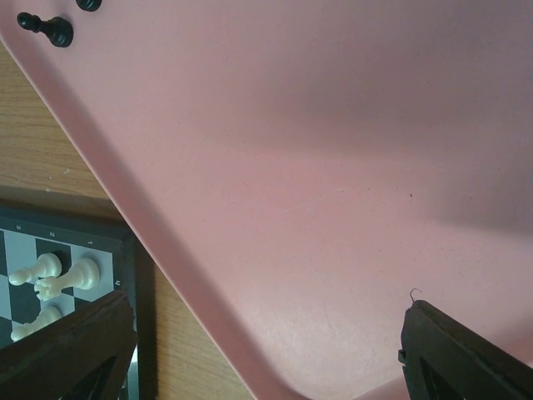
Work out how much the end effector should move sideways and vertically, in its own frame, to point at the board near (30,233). Left 0.150 m, then down 0.035 m
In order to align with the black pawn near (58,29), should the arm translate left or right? Left
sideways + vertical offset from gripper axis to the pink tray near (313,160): Right 0.018 m, then up 0.026 m
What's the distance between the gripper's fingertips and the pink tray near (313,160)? 0.070 m
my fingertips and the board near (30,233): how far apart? 0.182 m
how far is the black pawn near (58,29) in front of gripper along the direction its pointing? 0.126 m
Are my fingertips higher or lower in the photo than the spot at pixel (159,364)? Higher
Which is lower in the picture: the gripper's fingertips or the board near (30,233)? The gripper's fingertips
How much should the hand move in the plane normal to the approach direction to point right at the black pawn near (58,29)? Left 0.117 m, then up 0.079 m
